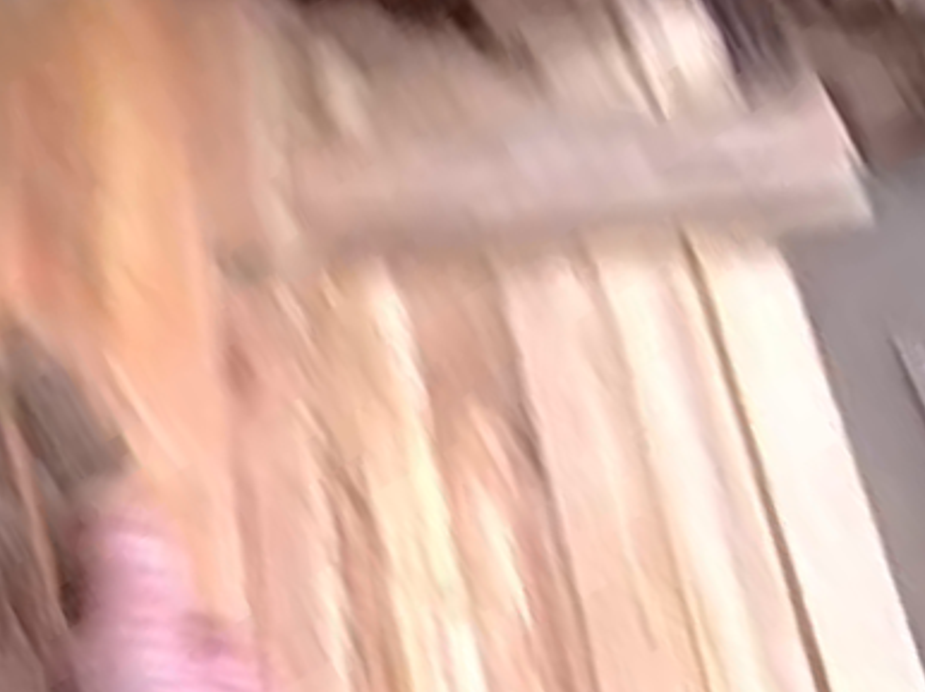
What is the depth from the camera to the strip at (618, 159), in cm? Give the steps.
Edges: (304, 235), (852, 144)
Real size parallel to the image plane ≈ 23.1 cm
Size in pixels = sqrt((852 - 304)^2 + (235 - 144)^2) = 556 px
Focal length ≈ 1550 px
Distance from the camera = focal length * real size / size in pixels = 1550 * 23.1 / 556 = 64.4 cm
